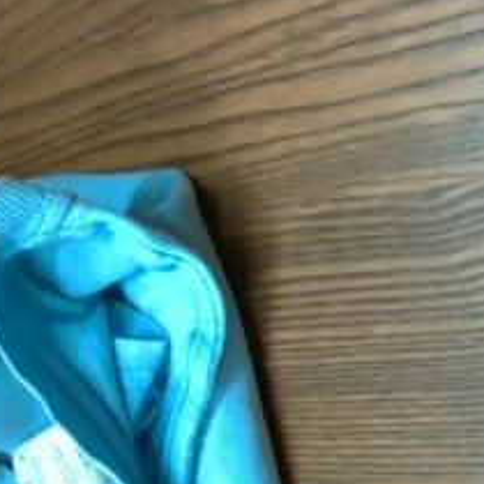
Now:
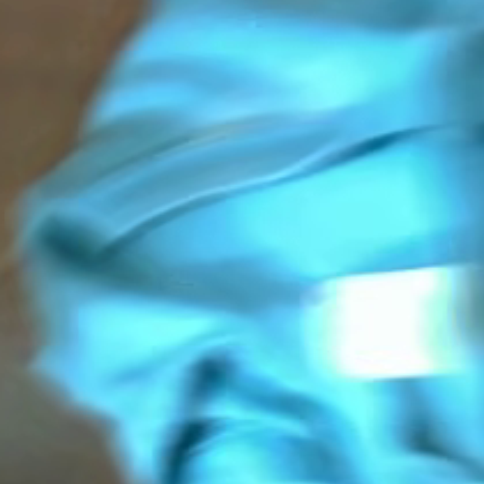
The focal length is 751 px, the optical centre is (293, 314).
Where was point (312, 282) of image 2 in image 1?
[9, 454]
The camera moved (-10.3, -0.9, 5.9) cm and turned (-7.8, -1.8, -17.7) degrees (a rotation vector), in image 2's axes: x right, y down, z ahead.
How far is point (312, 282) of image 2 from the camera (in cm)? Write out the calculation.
Same point in image 1: (9, 454)
Lens distortion: small
Without the rotation = (9, 454) rotated by (7.8, 1.8, 17.7) degrees = (25, 264)
Disparity in x = 25 − 312 = -287 px
Pixels from centre = 25 − 293 = -268 px
Depth = (focal length × move right − pixels from centre × move ahead) ÷ disparity = (751 × (-10.3) − (-268) × 5.9) ÷ (-287) = (-7735.3 − (-1581.2)) ÷ (-287) = -6154.1 ÷ (-287) = 21.4 cm
